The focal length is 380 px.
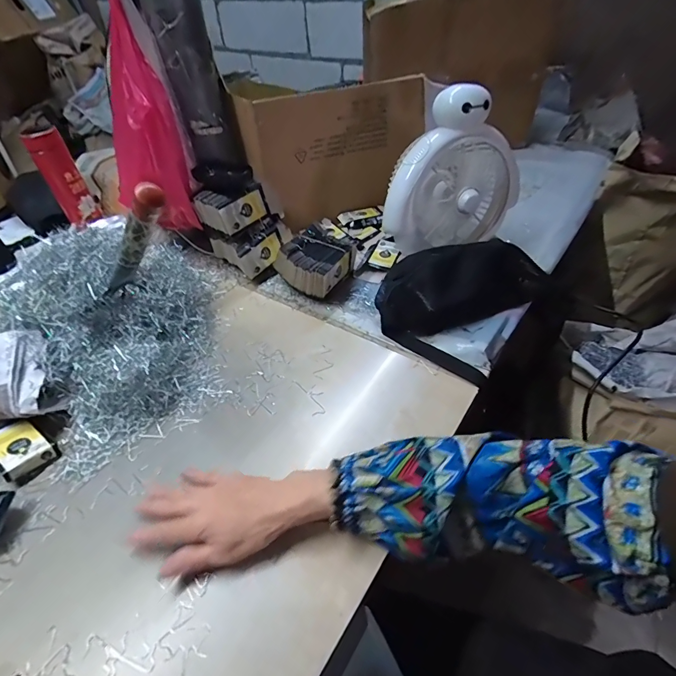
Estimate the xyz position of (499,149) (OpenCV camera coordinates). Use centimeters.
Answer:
(26.0, -30.2, 61.6)

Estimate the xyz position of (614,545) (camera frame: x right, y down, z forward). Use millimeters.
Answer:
(176, 132, 244)

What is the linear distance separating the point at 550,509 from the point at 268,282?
0.56 metres

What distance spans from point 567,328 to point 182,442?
0.82 m

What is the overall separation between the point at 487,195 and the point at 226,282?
0.51 m

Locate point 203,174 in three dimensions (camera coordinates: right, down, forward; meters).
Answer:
(-0.237, -0.289, 0.676)

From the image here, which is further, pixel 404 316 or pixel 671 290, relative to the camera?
pixel 671 290

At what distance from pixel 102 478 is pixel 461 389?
44.8cm

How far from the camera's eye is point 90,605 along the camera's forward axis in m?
0.35

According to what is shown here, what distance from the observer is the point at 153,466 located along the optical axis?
0.45 metres

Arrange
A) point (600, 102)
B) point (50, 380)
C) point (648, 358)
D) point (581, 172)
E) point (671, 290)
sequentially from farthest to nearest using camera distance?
point (600, 102) > point (671, 290) > point (581, 172) > point (648, 358) > point (50, 380)

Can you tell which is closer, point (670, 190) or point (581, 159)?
point (670, 190)

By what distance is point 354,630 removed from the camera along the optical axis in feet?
1.13

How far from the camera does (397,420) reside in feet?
1.56

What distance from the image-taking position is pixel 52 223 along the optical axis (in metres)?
0.87

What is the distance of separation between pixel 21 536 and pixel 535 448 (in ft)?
1.68

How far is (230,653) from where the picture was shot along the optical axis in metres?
0.32

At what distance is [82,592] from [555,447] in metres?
0.44

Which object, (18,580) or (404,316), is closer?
(18,580)

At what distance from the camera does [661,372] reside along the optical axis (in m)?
0.77

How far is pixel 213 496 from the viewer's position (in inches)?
15.46

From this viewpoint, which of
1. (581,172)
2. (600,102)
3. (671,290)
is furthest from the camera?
(600,102)

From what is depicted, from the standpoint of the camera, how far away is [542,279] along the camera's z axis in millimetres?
592
